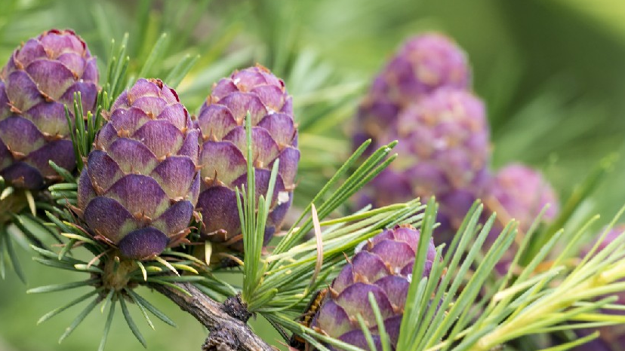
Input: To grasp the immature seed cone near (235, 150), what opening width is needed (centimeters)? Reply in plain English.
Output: 1.4 cm
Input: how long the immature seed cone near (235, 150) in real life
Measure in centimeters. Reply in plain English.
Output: 2.6 cm.
